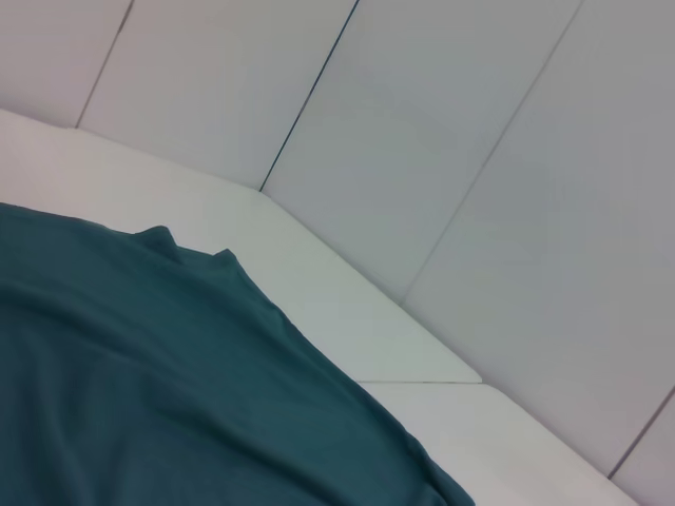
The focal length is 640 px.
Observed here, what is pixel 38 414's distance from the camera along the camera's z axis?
0.367 m

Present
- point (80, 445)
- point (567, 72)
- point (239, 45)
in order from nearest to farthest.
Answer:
1. point (80, 445)
2. point (567, 72)
3. point (239, 45)

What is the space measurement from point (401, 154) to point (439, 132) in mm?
75

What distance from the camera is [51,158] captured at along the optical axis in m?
0.775

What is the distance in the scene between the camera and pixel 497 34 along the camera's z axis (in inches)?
38.49

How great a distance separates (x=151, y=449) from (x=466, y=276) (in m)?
0.653

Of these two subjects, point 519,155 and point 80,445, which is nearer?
point 80,445

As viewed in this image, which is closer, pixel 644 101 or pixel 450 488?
pixel 450 488

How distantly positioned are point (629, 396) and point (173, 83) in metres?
0.782

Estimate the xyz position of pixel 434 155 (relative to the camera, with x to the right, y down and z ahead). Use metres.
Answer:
(0.164, -0.162, 1.021)

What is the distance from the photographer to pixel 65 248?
1.866 ft

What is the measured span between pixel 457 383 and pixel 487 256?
0.210m

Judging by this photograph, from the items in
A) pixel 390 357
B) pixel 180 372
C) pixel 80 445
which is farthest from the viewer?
pixel 390 357

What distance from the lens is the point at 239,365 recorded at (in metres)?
0.552

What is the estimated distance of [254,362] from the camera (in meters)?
0.570

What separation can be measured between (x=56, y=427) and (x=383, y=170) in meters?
0.795

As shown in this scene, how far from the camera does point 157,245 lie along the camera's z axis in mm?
645

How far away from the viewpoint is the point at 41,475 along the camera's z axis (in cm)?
32.9

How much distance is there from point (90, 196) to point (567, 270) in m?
0.609

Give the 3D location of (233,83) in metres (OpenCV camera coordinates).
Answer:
(-0.162, -0.292, 1.081)

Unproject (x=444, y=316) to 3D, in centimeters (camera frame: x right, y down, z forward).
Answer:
(17.3, 9.0, 97.4)

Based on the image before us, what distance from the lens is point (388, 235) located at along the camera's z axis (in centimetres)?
105.9

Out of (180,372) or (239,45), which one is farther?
(239,45)
